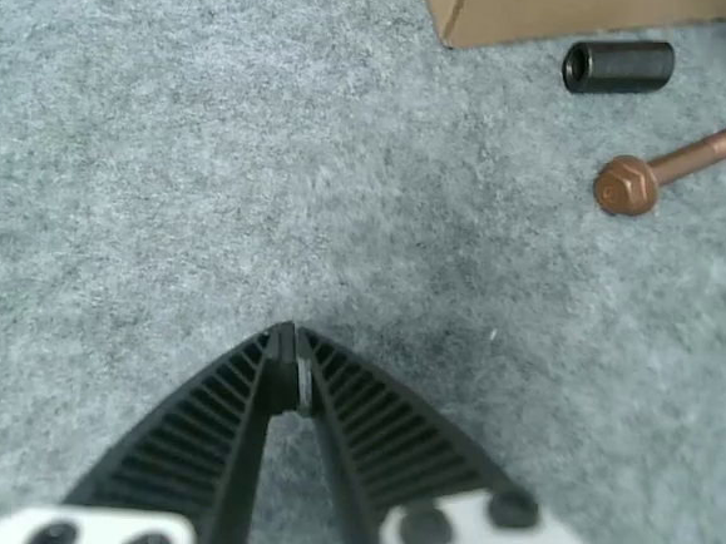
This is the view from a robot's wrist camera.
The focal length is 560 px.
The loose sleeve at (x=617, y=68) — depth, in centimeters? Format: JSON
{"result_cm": 20.4}
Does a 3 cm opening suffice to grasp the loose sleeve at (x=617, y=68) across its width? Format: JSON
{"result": true}
